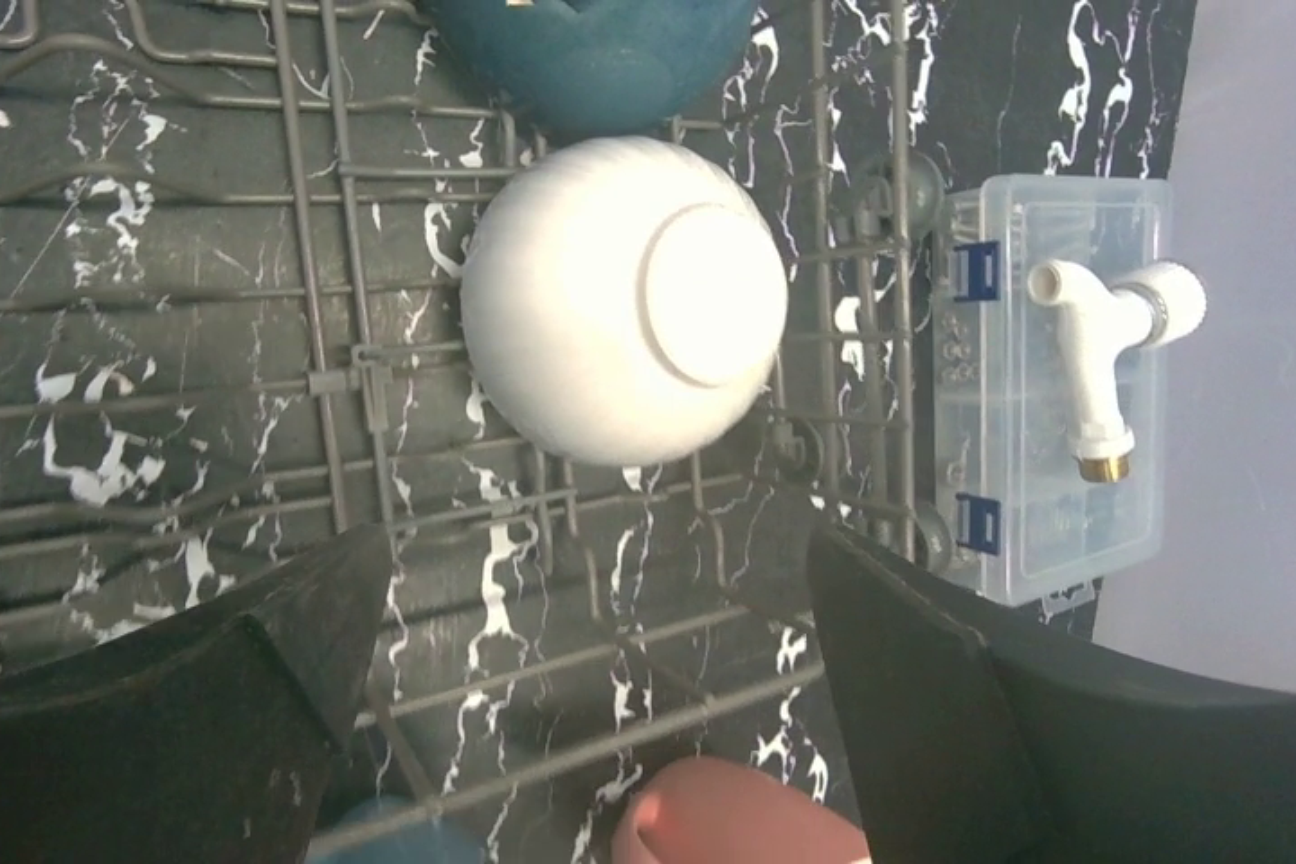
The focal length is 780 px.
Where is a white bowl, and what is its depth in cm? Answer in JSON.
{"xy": [625, 278], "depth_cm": 22.7}
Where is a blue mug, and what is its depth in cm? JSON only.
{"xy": [598, 63], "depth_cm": 23.4}
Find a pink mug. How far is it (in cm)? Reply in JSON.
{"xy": [715, 814], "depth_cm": 28.9}
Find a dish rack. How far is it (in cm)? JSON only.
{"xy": [355, 373], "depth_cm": 25.5}
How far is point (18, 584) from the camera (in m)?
0.22
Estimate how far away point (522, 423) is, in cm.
26.5
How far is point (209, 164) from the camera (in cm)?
23.6
